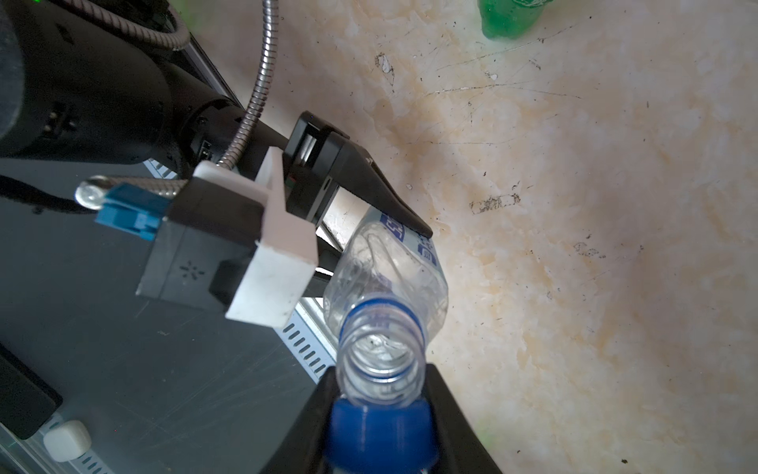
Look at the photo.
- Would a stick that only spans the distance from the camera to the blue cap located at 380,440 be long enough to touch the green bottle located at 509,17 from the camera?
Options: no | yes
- no
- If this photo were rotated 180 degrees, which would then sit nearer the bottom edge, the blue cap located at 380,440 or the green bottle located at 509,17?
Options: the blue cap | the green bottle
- the green bottle
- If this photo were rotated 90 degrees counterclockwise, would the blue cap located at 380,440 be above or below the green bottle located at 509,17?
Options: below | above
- below
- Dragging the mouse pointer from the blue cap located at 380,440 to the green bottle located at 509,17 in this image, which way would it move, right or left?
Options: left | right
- right
